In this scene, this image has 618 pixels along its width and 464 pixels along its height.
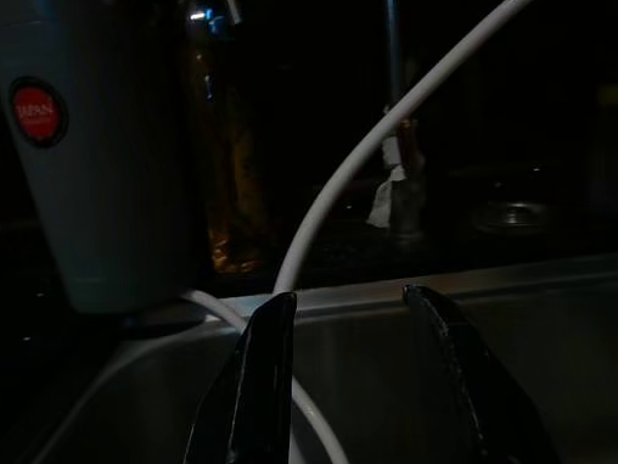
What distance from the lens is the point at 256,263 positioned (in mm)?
456

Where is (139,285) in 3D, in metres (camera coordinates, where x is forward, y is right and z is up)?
(0.397, -0.137, -0.043)

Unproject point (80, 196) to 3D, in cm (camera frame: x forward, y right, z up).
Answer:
(37.2, -17.3, 2.7)

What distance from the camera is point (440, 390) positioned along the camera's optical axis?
8.1 cm

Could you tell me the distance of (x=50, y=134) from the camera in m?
0.357

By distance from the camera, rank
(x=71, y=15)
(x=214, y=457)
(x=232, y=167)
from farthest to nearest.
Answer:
1. (x=232, y=167)
2. (x=71, y=15)
3. (x=214, y=457)

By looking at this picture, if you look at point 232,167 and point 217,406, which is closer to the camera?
point 217,406

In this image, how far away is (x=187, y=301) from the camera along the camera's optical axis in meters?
0.426

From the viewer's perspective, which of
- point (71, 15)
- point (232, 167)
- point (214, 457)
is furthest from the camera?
point (232, 167)

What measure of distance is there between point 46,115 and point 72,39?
0.056 m

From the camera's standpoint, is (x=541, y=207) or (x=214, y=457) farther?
(x=541, y=207)

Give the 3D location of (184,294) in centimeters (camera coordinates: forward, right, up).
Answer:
(41.9, -10.6, -5.3)

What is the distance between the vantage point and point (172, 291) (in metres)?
0.411

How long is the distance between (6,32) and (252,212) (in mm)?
225

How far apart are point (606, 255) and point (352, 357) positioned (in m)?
0.235

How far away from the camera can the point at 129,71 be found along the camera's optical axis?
36.2 centimetres

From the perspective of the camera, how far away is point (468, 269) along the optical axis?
0.425m

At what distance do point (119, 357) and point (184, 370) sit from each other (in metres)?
0.051

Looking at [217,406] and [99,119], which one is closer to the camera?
[217,406]

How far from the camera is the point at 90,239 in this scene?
38.2 centimetres

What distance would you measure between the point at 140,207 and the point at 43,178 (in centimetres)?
7.5

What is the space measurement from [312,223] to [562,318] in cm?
23.5

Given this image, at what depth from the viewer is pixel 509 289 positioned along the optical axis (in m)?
0.404
